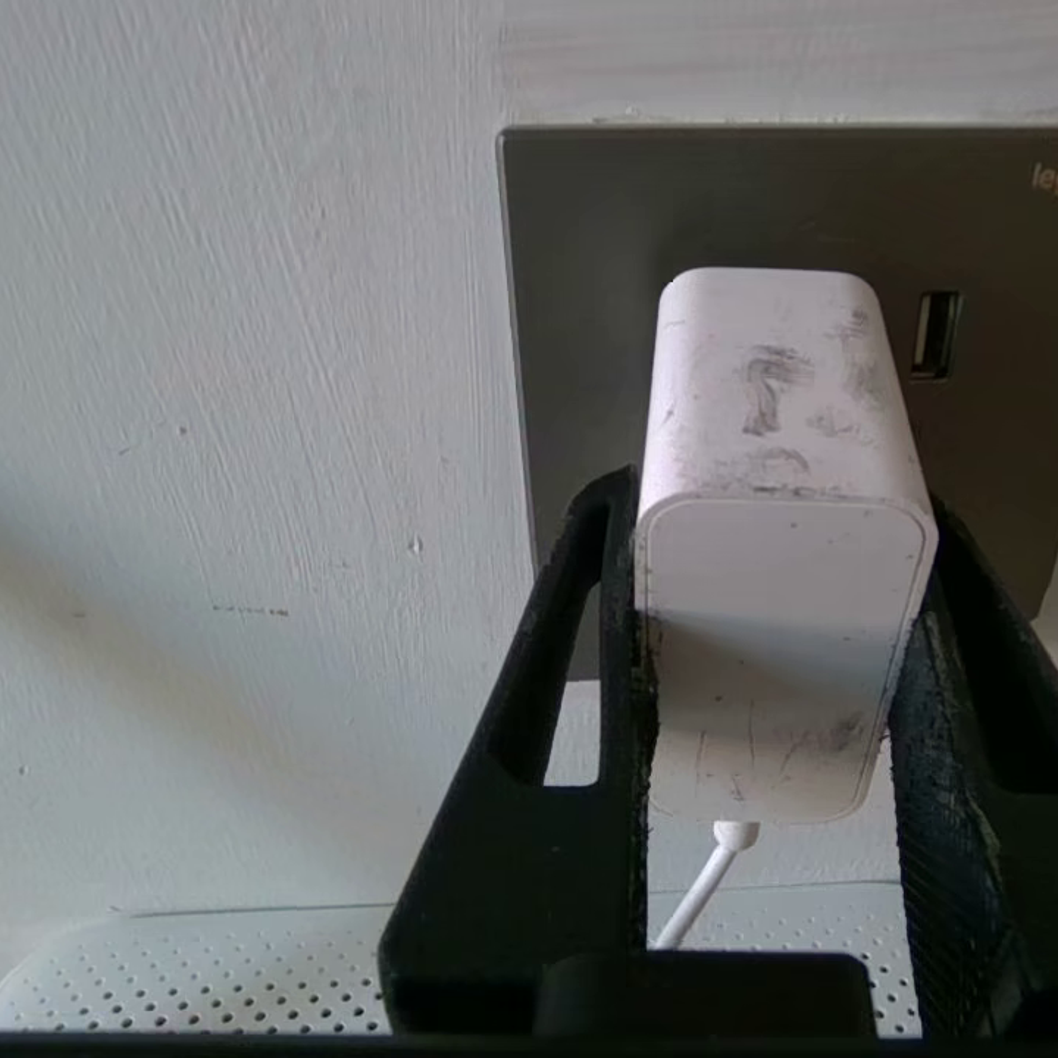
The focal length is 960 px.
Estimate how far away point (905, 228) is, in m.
0.128
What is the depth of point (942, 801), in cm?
8.6
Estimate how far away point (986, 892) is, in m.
0.073
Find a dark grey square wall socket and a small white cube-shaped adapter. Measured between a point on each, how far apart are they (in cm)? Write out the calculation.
Dark grey square wall socket: pixel (976, 218), depth ~ 12.8 cm
Small white cube-shaped adapter: pixel (786, 512), depth ~ 9.3 cm
Difference across the image ~ 5.0 cm
Depth difference = 12.8 - 9.3 = 3.5 cm
Distance = sqrt(difference across the image**2 + depth difference**2) = sqrt(5.0**2 + 3.5**2) = 6.1 cm
